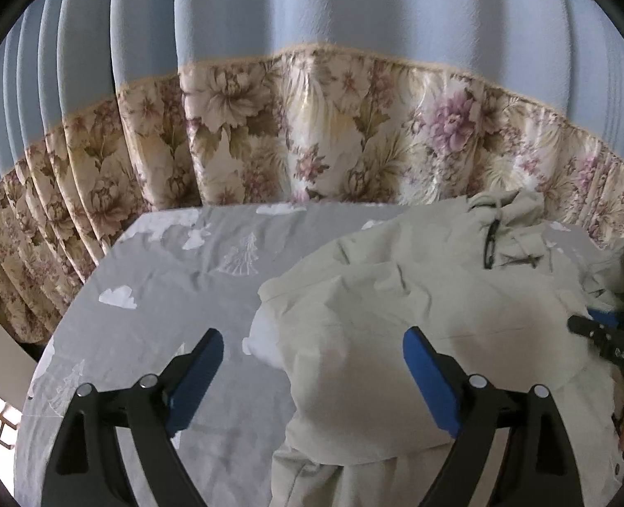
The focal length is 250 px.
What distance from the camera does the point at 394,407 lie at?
0.439 ft

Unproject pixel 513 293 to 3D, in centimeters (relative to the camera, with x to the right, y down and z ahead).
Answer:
(20.7, 4.0, 19.7)

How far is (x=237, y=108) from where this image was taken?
383mm

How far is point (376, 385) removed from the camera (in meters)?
0.146

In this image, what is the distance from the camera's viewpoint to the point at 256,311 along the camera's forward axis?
0.789 feet

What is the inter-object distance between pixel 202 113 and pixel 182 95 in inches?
1.87

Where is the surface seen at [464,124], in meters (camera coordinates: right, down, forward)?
(0.267, -0.226, 0.343)

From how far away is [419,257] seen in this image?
0.261m

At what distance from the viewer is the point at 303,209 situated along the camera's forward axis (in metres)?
0.389

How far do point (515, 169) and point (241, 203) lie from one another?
60.9 cm

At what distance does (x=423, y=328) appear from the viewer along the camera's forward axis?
0.645ft

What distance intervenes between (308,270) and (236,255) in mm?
113

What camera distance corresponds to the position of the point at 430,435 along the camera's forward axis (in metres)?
0.115

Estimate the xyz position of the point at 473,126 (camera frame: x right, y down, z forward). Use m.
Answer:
(0.293, -0.232, 0.348)

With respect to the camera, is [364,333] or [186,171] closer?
[364,333]

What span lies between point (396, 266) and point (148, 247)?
0.346 meters

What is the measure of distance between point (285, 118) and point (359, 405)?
0.391 metres

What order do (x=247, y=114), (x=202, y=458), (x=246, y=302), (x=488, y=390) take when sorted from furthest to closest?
(x=247, y=114) > (x=246, y=302) > (x=202, y=458) > (x=488, y=390)

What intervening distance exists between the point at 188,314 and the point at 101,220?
1.298 ft

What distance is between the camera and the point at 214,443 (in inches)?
5.50

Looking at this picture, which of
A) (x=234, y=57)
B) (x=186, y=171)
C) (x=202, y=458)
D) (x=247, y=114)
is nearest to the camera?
(x=202, y=458)

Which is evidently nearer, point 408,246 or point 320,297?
point 320,297

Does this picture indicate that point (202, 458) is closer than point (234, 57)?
Yes
